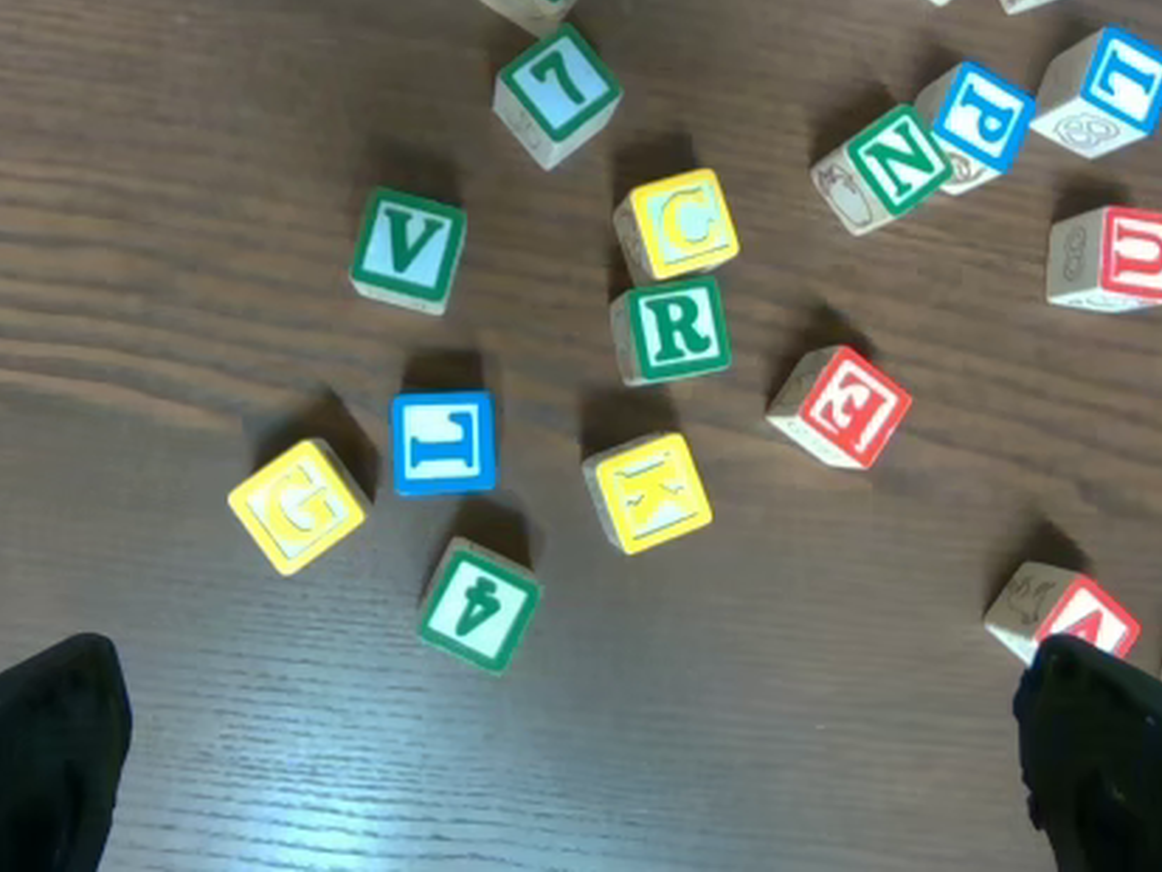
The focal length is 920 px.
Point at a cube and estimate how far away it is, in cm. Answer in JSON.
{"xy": [296, 502], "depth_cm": 27.1}
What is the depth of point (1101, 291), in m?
0.31
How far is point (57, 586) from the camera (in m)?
0.29
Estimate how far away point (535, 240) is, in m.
0.32
